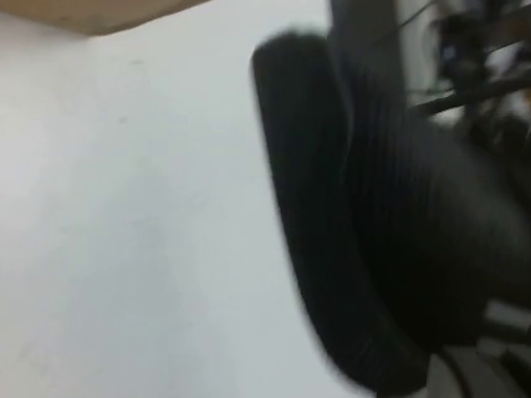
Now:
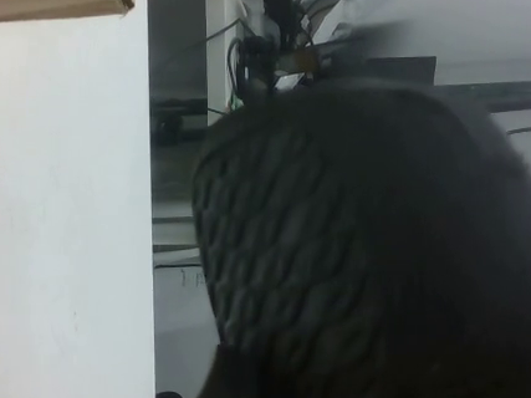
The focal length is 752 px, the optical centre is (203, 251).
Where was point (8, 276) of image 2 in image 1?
[211, 251]
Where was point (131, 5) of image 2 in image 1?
out of view
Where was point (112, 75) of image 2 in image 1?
hidden
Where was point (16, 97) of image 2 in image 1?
[203, 91]
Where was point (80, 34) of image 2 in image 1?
[259, 29]
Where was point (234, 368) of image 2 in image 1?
on the gripper
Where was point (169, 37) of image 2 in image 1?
[364, 32]
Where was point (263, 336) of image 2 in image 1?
moved
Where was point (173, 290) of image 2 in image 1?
hidden
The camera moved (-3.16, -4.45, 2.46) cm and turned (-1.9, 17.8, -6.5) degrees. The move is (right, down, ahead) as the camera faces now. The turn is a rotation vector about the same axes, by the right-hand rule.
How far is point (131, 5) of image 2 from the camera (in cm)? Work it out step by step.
Same point in image 1: out of view, so can't triangulate
Estimated depth ≈ 36.7 cm
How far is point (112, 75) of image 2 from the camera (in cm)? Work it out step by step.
Same point in image 1: hidden, so can't triangulate
Estimated depth ≈ 70.2 cm
